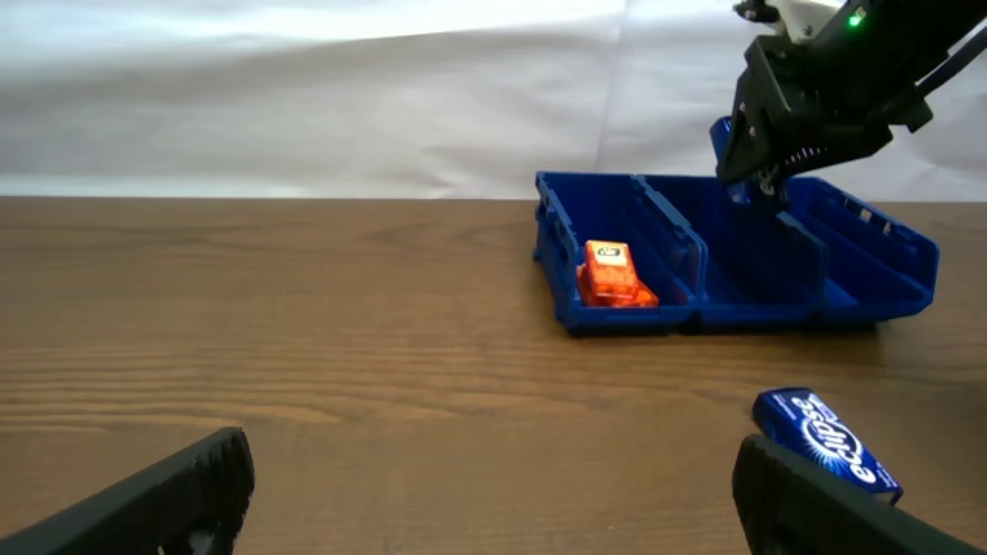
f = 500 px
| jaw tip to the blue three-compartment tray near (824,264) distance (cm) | 39 |
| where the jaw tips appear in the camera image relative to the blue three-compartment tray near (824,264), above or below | below |
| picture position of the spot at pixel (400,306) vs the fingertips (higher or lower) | higher |
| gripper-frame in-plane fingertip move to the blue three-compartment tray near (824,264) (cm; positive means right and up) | [25, -9] |
